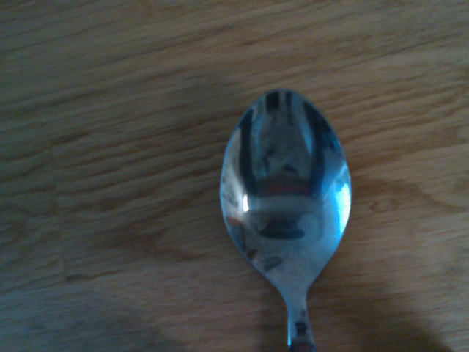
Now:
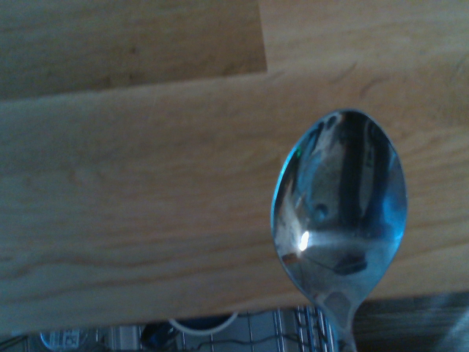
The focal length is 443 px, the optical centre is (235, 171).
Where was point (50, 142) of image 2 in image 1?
out of view
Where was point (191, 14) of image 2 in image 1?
out of view
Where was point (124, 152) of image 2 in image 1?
out of view
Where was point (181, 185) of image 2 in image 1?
out of view
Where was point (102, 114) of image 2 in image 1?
out of view
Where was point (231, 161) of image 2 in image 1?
out of view
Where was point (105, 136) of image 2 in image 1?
out of view
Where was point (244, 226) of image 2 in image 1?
out of view
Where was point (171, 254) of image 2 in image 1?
out of view
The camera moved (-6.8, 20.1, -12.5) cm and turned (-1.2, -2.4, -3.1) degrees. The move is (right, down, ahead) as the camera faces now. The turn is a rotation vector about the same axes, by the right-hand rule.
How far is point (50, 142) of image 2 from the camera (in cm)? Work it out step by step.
In image 1: out of view, so can't triangulate
Estimated depth ~ 26.7 cm
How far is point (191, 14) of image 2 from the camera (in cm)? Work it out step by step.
In image 1: out of view, so can't triangulate
Estimated depth ~ 27.7 cm
